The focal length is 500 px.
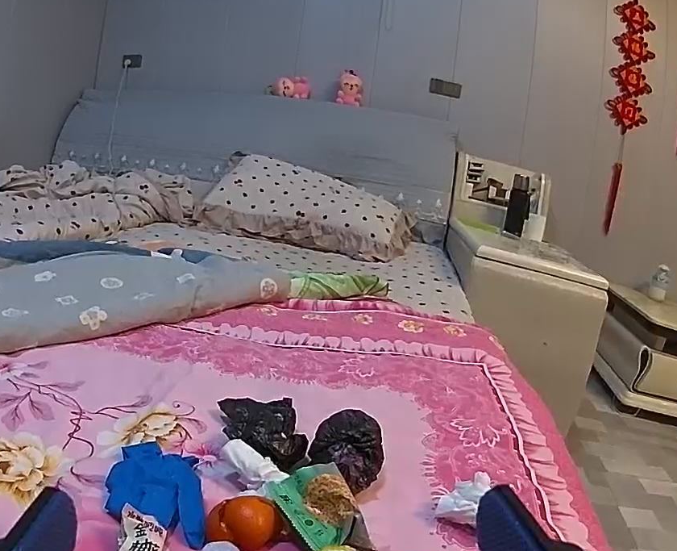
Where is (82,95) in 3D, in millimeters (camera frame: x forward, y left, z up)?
(2439, 1410, 1085)

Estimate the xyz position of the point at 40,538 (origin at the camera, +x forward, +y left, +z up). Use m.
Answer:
(0.079, 0.061, -0.053)

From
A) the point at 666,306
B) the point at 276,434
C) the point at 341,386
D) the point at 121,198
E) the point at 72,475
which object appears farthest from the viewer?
the point at 666,306

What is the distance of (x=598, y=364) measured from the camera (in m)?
2.270

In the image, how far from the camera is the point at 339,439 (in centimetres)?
43.9

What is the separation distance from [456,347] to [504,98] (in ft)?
6.479

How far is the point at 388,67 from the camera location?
2.395 metres

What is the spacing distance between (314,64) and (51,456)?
241.4 centimetres

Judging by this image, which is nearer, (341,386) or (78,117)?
(341,386)

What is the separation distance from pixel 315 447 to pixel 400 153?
1926mm

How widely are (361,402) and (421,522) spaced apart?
22.7 cm

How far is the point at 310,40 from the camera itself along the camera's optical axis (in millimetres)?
2411

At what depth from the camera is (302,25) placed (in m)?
2.395

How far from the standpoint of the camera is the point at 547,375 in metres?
1.422

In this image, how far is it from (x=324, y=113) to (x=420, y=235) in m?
0.748

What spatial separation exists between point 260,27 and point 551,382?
220.4cm

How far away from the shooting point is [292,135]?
2245mm

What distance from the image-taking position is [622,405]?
200.5 cm

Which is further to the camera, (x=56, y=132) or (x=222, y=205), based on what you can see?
(x=56, y=132)

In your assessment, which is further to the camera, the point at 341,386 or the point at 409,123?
the point at 409,123

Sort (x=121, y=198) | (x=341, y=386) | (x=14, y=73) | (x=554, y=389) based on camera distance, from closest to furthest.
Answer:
1. (x=341, y=386)
2. (x=554, y=389)
3. (x=121, y=198)
4. (x=14, y=73)

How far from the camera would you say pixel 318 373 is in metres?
0.672

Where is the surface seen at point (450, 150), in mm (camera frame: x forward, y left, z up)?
(2229, -524, 588)
